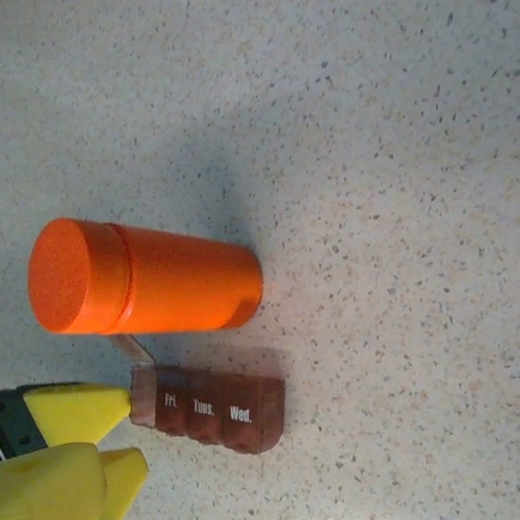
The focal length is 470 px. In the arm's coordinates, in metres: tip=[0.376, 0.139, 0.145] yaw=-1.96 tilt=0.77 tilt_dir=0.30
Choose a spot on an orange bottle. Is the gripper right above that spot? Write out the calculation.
Orange bottle: pixel (101, 277)
Where the gripper would land: (490, 397)
Error right in the picture ~ -0.128 m
Error up in the picture ~ 0.051 m
Picture right, in the arm's axes = (cos(yaw), sin(yaw)) = (cos(-1.96), sin(-1.96)) = (-0.379, -0.925)
Picture up, in the arm's axes = (-sin(yaw), cos(yaw)) = (0.925, -0.379)
Move = error right * picture right + error up * picture up = -0.128 * (-0.379, -0.925) + 0.051 * (0.925, -0.379) = (0.096, 0.099) m
Goal = tip + move = (0.376, 0.139) + (0.096, 0.099) = (0.472, 0.238) m
Length of the move = sqrt(0.096**2 + 0.099**2) = 0.138 m
Lined up (within 0.02 m)? 0.138 >= 0.02, so no
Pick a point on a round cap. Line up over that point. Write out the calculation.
Round cap: pixel (79, 262)
Where the gripper would land: (490, 397)
Error right in the picture ~ -0.135 m
Error up in the picture ~ 0.057 m
Picture right, in the arm's axes = (cos(yaw), sin(yaw)) = (cos(-1.96), sin(-1.96)) = (-0.379, -0.925)
Picture up, in the arm's axes = (-sin(yaw), cos(yaw)) = (0.925, -0.379)
Move = error right * picture right + error up * picture up = -0.135 * (-0.379, -0.925) + 0.057 * (0.925, -0.379) = (0.104, 0.103) m
Goal = tip + move = (0.376, 0.139) + (0.104, 0.103) = (0.480, 0.242) m
Length of the move = sqrt(0.104**2 + 0.103**2) = 0.146 m
Already lined up (within 0.02 m)? 0.146 >= 0.02, so no
